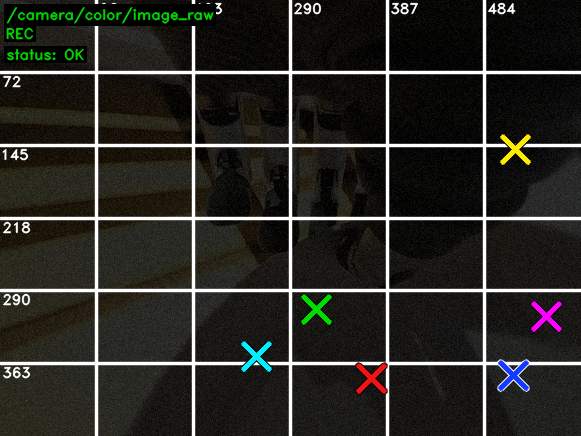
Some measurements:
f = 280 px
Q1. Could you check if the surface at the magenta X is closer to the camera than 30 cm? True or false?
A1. True

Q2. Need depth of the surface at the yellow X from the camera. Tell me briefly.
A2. Depth: 5.2 cm.

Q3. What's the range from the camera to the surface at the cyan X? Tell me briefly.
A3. Looks like 12.6 cm.

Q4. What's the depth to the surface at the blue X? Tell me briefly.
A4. Somewhere near 12.3 cm.

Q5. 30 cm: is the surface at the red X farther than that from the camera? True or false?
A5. False

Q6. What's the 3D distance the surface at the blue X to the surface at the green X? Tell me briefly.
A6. It's about 9.4 cm.

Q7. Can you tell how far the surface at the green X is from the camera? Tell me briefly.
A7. Approximately 13.5 cm.

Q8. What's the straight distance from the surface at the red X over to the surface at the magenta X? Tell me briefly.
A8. It's about 9.0 cm.

